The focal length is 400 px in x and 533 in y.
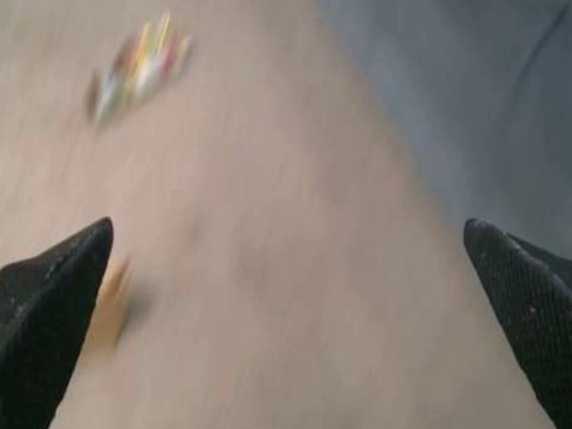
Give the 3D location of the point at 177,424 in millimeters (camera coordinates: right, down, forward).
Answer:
(-109, 158, 392)

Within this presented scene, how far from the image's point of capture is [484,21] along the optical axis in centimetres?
42.5

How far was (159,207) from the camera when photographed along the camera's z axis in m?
0.502

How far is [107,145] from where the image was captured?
0.543 metres

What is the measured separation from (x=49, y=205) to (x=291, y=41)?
40.3 cm

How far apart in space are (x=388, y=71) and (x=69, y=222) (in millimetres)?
484

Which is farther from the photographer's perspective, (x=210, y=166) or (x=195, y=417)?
(x=210, y=166)

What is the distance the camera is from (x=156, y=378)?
1.346 feet

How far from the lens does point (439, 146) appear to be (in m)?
0.569

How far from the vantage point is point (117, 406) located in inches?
15.64

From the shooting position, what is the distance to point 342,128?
1.878 feet

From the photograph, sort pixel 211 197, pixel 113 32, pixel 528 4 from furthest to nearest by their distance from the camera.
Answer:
pixel 113 32
pixel 211 197
pixel 528 4

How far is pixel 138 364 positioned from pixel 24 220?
0.230 meters

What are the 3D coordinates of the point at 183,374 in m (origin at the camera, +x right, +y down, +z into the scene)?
(-0.108, 0.126, 0.413)

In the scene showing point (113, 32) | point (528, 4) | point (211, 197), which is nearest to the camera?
point (528, 4)

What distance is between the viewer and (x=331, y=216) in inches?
20.01

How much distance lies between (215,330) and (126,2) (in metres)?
0.499

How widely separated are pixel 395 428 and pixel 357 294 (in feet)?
0.368

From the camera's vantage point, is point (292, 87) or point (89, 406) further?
point (292, 87)

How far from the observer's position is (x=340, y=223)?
50.5 centimetres

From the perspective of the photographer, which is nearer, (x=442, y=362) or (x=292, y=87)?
(x=442, y=362)

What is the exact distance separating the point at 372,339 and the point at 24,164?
49.0cm

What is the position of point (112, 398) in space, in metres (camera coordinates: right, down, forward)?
(-0.180, 0.143, 0.400)
